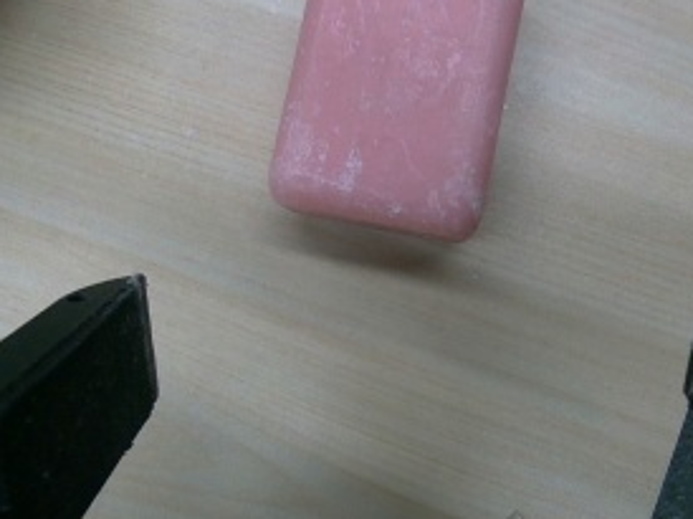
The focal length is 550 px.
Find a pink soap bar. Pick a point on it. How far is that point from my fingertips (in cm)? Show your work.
Where the fingertips would meet: at (414, 292), depth ≈ 11.2 cm
Pink soap bar: at (393, 115), depth ≈ 12.8 cm
Ahead = object depth − fingertip depth = 12.8 − 11.2 = 1.6 cm
Right of the fingertips ≈ -0.4 cm
Down from the fingertips ≈ -4.0 cm
Total distance = √(ahead² + right² + down²) = √(1.6² + (-0.4)² + (-4.0)²) = 4.3 cm
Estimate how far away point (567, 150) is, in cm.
15.6
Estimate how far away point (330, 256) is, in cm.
15.9
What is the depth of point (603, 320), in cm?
15.4
